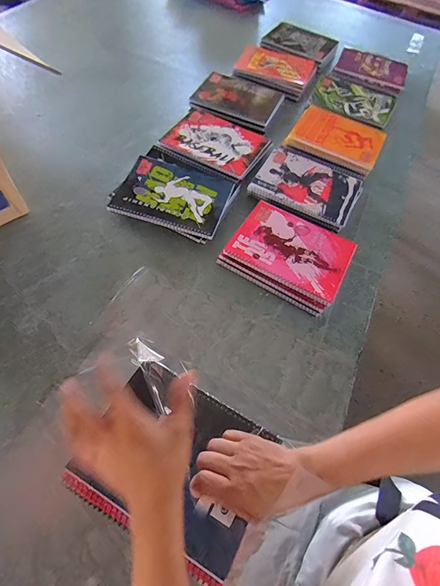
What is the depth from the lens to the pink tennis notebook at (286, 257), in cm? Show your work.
Edges: (233, 234), (341, 285)
Real size across the view ≈ 20.9 cm
Size in the image = √((341 - 233)² + (285 - 234)²) = 119 px
Focal length ≈ 330 px
Distance = focal length · real size / size in the image = 330 · 20.9 / 119 = 58.0 cm
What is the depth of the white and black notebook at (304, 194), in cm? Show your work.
Edges: (261, 167), (354, 207)
Real size across the view ≈ 20.8 cm
Size in the image = √((354 - 261)² + (207 - 167)²) = 101 px
Distance = focal length · real size / size in the image = 330 · 20.8 / 101 = 68.0 cm
